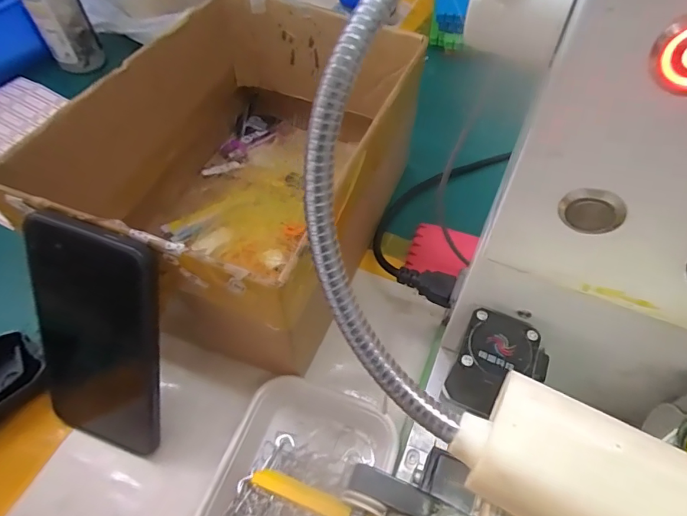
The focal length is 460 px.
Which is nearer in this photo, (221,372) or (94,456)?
(94,456)

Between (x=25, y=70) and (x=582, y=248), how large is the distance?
69.6 centimetres

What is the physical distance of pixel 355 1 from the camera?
1.431ft

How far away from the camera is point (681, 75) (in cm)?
10.3

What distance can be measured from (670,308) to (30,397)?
0.388 m

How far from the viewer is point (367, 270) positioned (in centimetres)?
41.9

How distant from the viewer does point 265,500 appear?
312 mm

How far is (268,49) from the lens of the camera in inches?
17.22

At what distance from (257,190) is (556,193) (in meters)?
0.336

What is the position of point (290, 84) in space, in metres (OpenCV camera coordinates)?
(-0.051, -0.173, 0.456)

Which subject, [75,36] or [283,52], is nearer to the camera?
[283,52]

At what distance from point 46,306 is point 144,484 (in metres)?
0.132

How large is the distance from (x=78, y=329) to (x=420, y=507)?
0.860 feet

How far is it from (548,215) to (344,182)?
146mm

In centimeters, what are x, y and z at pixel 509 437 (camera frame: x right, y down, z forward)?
(3.1, 3.3, 8.4)

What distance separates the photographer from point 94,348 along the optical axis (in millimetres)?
357

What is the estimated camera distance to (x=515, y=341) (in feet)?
0.848

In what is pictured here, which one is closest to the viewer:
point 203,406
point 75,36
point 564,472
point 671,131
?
point 564,472

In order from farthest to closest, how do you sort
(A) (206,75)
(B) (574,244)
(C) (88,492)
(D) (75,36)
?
1. (D) (75,36)
2. (A) (206,75)
3. (C) (88,492)
4. (B) (574,244)

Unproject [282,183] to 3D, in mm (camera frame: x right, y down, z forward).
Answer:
(-58, -75, 459)

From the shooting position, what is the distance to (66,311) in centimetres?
32.1

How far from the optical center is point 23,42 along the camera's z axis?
1.915 feet

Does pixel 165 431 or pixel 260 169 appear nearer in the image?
pixel 165 431
